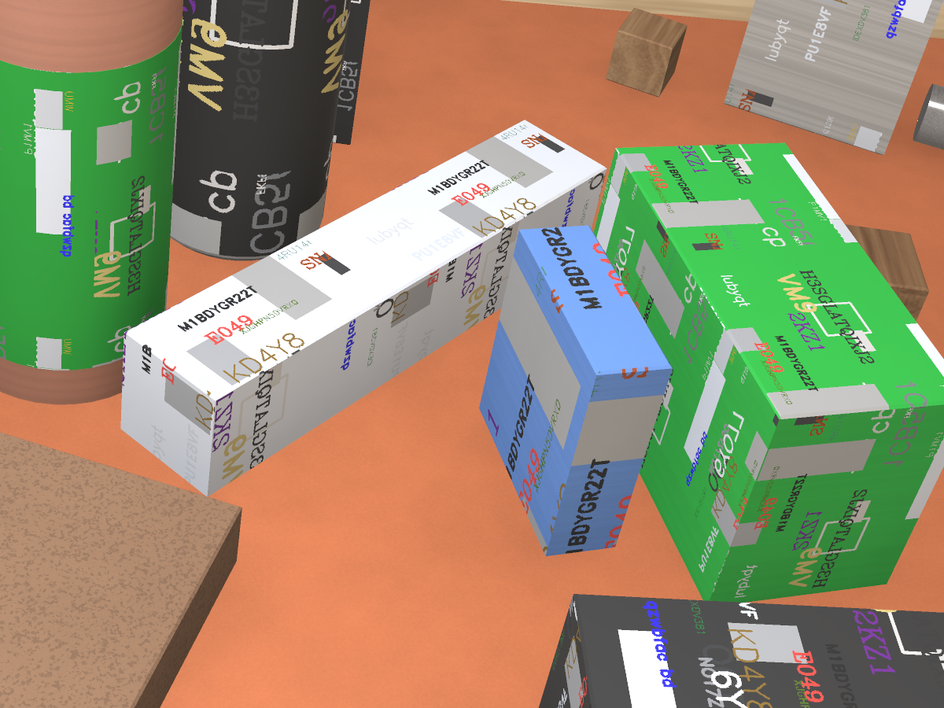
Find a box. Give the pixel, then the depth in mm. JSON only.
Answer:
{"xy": [772, 374], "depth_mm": 474}

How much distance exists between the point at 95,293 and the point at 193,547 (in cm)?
9.3

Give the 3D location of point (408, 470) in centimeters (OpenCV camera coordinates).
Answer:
(-2.1, 3.8, 53.7)

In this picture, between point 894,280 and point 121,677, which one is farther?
point 894,280

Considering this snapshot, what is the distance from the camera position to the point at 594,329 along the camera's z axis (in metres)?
0.483

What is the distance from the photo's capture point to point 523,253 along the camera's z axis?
0.514 metres

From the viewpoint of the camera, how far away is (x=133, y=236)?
503mm

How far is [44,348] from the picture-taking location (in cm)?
51.8

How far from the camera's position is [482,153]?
60.8 centimetres

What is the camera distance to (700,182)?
1.787 feet

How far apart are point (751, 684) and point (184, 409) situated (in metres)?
0.190

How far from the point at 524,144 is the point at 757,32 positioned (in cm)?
16.1

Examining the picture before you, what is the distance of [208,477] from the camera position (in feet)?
1.664

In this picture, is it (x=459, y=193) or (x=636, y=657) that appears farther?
(x=459, y=193)

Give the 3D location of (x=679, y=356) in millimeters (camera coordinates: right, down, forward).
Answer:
(65, 1, 518)

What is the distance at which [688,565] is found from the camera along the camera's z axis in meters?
0.521

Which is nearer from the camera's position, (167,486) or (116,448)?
(167,486)

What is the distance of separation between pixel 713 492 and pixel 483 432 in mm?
90
